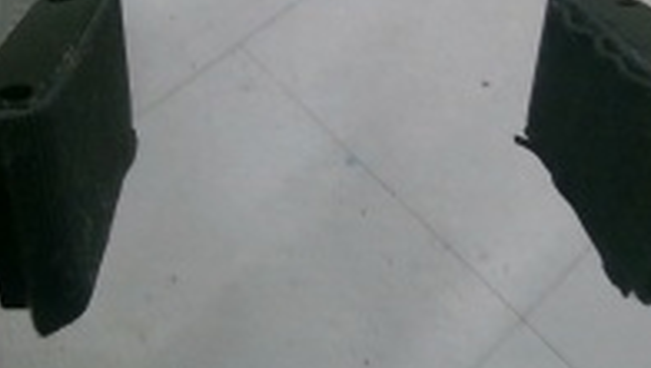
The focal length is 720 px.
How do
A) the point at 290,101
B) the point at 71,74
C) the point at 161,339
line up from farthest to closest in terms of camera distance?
the point at 290,101 > the point at 161,339 > the point at 71,74

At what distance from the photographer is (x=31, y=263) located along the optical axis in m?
0.083

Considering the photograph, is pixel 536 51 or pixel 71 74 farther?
pixel 536 51

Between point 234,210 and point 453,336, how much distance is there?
0.053 meters

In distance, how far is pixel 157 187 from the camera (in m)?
0.162

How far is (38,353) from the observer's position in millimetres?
146

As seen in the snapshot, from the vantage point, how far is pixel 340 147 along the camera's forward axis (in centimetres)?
16.8

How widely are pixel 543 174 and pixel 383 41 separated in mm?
50

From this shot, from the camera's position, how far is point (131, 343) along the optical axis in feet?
0.486

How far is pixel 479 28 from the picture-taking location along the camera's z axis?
18.2 cm

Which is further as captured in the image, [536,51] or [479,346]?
[536,51]

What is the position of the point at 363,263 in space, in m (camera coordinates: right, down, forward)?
(0.008, 0.017, 0.157)

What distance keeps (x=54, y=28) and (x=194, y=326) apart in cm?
7.7

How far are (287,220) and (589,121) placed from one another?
7.8cm

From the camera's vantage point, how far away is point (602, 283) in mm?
157

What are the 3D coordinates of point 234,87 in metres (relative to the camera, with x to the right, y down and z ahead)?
(-0.022, -0.024, 0.173)

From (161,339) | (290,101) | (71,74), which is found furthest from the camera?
(290,101)

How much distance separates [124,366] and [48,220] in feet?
0.238

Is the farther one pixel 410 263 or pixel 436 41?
pixel 436 41

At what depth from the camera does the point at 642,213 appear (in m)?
0.089

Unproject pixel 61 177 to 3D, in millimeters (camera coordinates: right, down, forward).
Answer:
(-30, -1, 81)

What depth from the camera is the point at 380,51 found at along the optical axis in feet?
0.587

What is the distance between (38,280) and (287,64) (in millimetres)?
104
